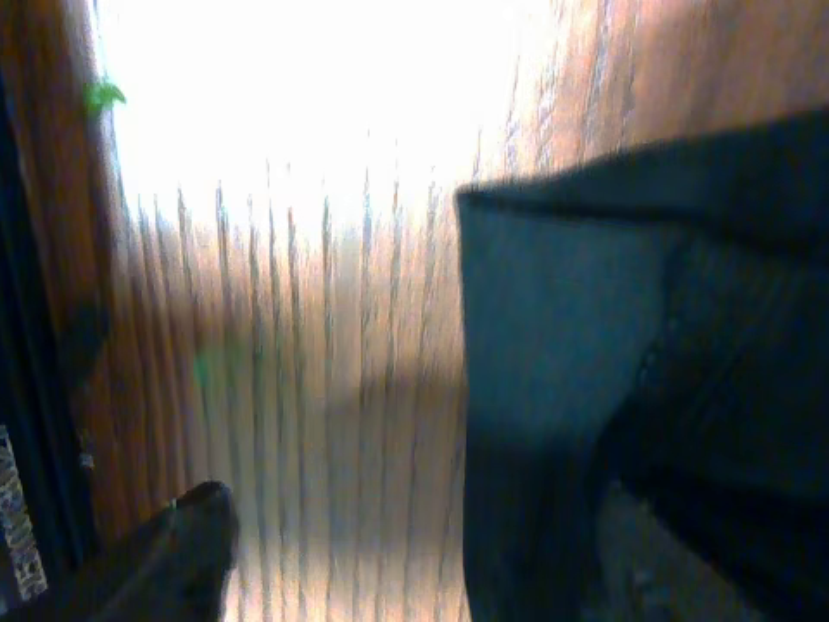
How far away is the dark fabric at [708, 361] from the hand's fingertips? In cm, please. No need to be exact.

5 cm

